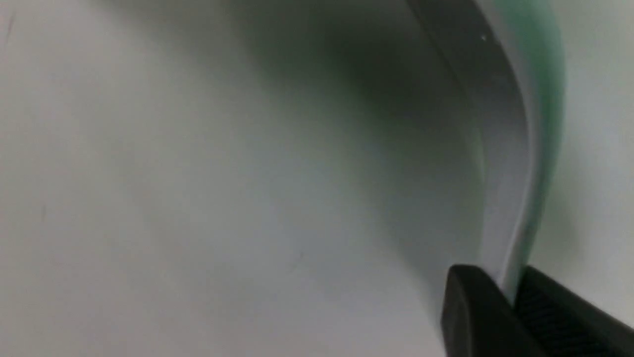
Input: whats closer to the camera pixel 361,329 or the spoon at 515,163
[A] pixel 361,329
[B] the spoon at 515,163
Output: [B] the spoon at 515,163
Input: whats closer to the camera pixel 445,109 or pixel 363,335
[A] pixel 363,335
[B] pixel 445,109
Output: [B] pixel 445,109
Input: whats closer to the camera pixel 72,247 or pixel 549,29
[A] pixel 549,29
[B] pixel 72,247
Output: [A] pixel 549,29
